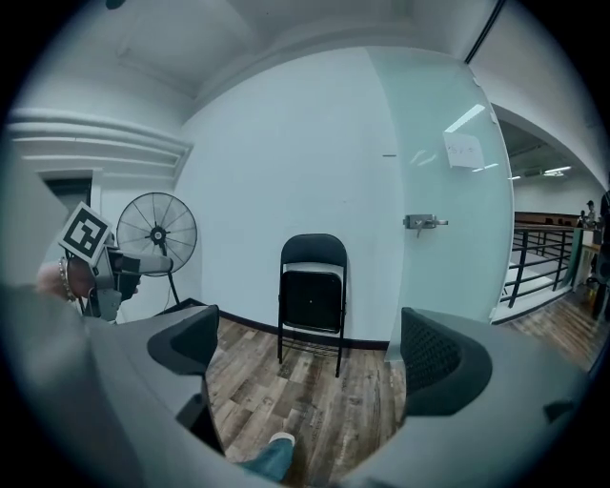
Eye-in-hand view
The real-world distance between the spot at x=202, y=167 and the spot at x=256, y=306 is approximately 4.9 feet.
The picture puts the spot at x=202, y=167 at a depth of 4.0 feet.
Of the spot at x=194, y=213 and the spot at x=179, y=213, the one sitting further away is the spot at x=194, y=213.
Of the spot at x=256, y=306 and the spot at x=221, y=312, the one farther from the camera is the spot at x=221, y=312.
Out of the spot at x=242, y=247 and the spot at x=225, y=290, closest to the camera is the spot at x=242, y=247.
